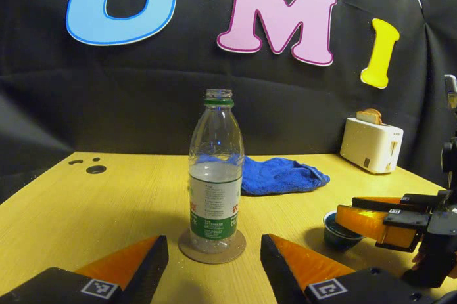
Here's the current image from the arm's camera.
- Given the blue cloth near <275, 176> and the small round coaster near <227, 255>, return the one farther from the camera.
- Looks like the blue cloth.
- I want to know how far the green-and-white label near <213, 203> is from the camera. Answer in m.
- The camera is 0.221 m from the green-and-white label near <213, 203>.
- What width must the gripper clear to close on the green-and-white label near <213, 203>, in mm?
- Somewhere near 55 mm.
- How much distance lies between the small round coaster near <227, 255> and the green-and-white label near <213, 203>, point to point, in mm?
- Straight line: 100 mm.
